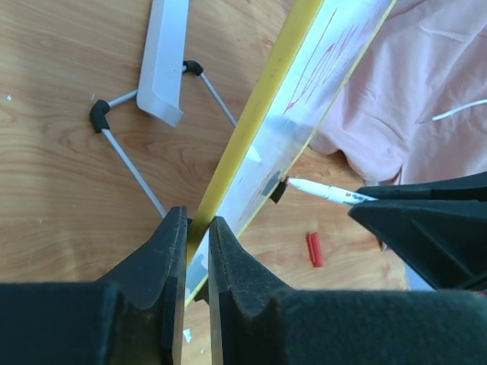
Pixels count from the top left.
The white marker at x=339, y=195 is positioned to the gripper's right.
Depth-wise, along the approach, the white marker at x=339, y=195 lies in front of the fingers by 0.078 m.
